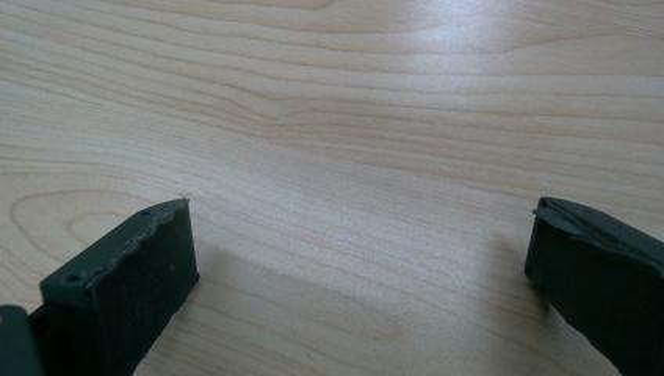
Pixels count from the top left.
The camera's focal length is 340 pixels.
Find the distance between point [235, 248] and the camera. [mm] It's about 102mm away.
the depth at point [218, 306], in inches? 3.7in or so.
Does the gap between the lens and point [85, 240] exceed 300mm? nope
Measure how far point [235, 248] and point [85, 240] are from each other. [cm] Approximately 4.7cm.
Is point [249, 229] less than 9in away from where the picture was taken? yep
